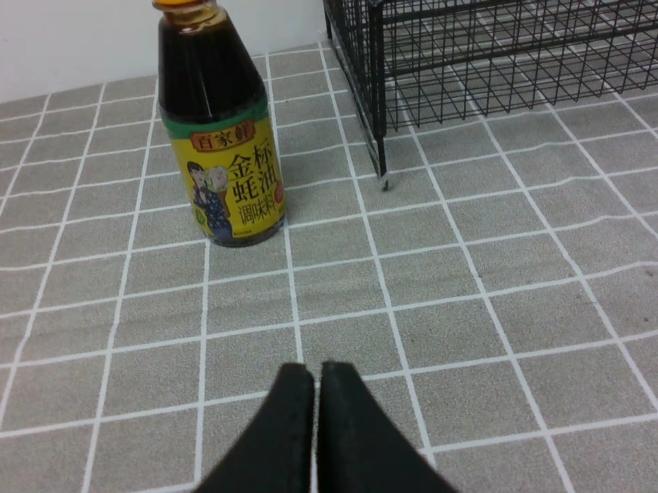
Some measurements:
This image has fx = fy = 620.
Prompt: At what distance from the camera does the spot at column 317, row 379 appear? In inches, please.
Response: about 11.0 in

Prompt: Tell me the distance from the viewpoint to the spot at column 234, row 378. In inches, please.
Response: about 11.5 in

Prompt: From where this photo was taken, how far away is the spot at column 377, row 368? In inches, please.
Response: about 11.4 in

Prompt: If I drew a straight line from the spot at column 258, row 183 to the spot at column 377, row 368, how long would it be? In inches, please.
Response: about 4.8 in

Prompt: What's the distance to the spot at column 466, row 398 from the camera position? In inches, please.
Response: about 10.7 in

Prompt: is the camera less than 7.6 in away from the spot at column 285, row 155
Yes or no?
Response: no

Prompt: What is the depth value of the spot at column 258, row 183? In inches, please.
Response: about 13.3 in

